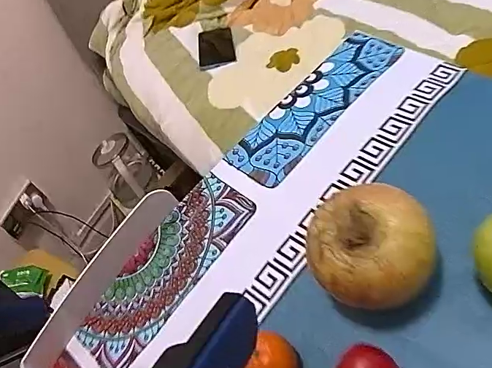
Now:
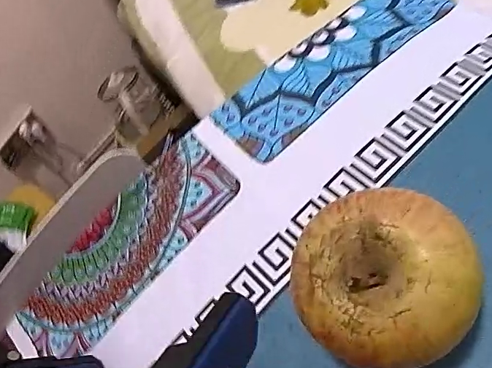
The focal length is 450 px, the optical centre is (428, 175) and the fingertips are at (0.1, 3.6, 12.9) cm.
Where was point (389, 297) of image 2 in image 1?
[372, 249]
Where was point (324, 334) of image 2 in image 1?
[332, 281]
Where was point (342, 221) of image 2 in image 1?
[336, 206]
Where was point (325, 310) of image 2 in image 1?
[331, 263]
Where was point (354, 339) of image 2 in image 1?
[353, 280]
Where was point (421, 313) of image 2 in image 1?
[395, 256]
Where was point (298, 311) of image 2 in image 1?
[313, 272]
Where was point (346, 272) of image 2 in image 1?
[343, 237]
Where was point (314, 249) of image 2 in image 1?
[321, 226]
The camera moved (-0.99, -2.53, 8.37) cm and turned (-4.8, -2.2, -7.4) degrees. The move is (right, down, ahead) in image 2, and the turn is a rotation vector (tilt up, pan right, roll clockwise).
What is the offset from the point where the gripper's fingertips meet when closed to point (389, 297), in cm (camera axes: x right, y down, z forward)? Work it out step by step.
In image 1: (372, 249)
Lens distortion: small
Corrected for the turn = (372, 249) rotated by (4.8, 2.2, 7.4) degrees = (383, 204)
Parallax in y = 204 − 297 = -93 px
Pixels from centre = 204 − 175 = 29 px
Depth = (focal length × move down − pixels from centre × move ahead) ÷ parallax = (450 × (-2.53) − 29 × 8.37) ÷ (-93) = (-1138.5 − 242.73) ÷ (-93) = -1381.23 ÷ (-93) = 14.9 cm
Right of the camera = (x − centre x) × depth ÷ focal length = (389 − 428) × 14.9 ÷ 450 = -1.3 cm
Down from the camera = (y − centre y) × depth ÷ focal length = (297 − 175) × 14.9 ÷ 450 = 4.0 cm
From the fingertips = (right, down, depth) − fingertips = (-1.3, 4.0, 14.9) − (0.1, 3.6, 12.9) = (-1.4, 0.4, 2.0) cm
Would closing now pinch that exact spot? no
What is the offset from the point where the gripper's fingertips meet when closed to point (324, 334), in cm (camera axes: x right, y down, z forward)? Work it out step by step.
In image 1: (332, 281)
Lens distortion: large, but it mostly cancels out here
Corrected for the turn = (332, 281) rotated by (4.8, 2.2, 7.4) degrees = (341, 230)
Parallax in y = 230 − 334 = -104 px
Pixels from centre = 230 − 175 = 55 px
Depth = (focal length × move down − pixels from centre × move ahead) ÷ parallax = (450 × (-2.53) − 55 × 8.37) ÷ (-104) = (-1138.5 − 460.35) ÷ (-104) = -1598.85 ÷ (-104) = 15.4 cm
Right of the camera ≈ -3.8 cm
Down from the camera ≈ 5.8 cm
From the fingertips = (right, down, depth) − fingertips = (-3.8, 5.8, 15.4) − (0.1, 3.6, 12.9) = (-3.9, 2.2, 2.5) cm
Would closing now pinch that exact spot? no
